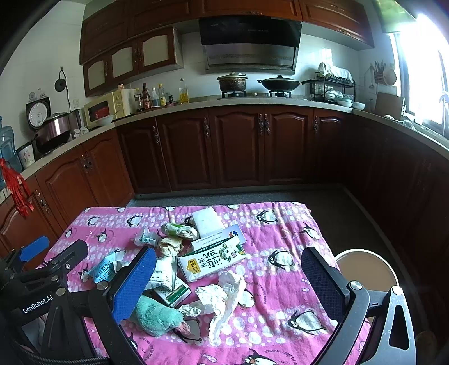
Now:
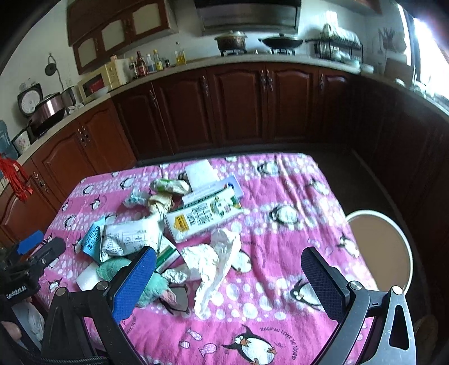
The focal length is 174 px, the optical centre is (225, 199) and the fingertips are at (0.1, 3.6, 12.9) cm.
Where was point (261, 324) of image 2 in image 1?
[265, 347]
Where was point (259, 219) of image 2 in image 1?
[259, 263]
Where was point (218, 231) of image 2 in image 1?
[225, 273]
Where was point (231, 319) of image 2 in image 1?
[240, 345]
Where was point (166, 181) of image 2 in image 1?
[176, 226]
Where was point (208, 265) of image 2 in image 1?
[219, 302]
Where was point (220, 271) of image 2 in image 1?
[229, 307]
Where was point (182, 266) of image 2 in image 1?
[196, 302]
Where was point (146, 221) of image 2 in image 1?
[160, 262]
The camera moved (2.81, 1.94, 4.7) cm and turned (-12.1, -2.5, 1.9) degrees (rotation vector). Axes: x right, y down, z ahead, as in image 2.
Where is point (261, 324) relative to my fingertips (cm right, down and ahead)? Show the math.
Match in image 1: (265, 347)
Lens distortion: too large to triangulate
Estimated depth ≈ 16.2 cm
Right of the camera ≈ 4.2 cm
Down from the camera ≈ 14.7 cm
From the fingertips = (right, down, depth) - fingertips = (4.2, 14.7, 16.2) - (0.1, 3.6, 12.9) = (4.1, 11.1, 3.3) cm
Between the fingers? no
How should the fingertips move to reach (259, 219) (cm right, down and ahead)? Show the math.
Match in image 1: (259, 263)
Lens distortion: small
Without the rotation = (259, 263) rotated by (12.1, 2.5, -1.9) degrees = (266, 223)
Disparity in x = 266 - 259 = 7 px, too small to triangulate
Estimated depth ≈ 29.3 cm
Right of the camera = (x - centre x) · depth / focal length = (259 - 225) · 29.3 / 174 = 5.7 cm
Down from the camera = (y - centre y) · depth / focal length = (219 - 199) · 29.3 / 174 = 3.4 cm
From the fingertips = (right, down, depth) - fingertips = (5.7, 3.4, 29.3) - (0.1, 3.6, 12.9) = (5.6, -0.2, 16.4) cm
Between the fingers? no
